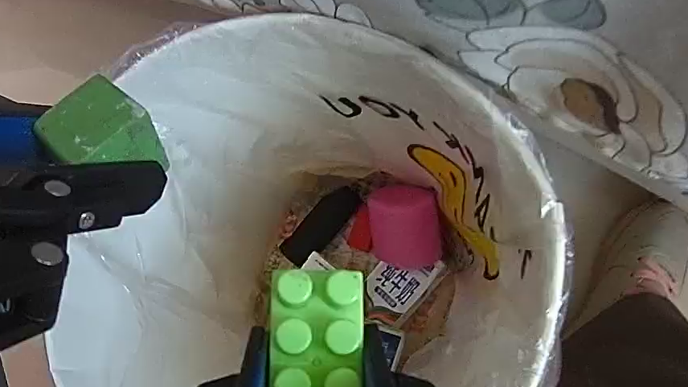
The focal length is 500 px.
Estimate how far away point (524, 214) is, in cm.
17.7
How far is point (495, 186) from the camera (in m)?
0.198
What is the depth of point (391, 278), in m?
0.403
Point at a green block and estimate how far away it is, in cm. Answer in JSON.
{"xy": [315, 308], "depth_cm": 10.9}
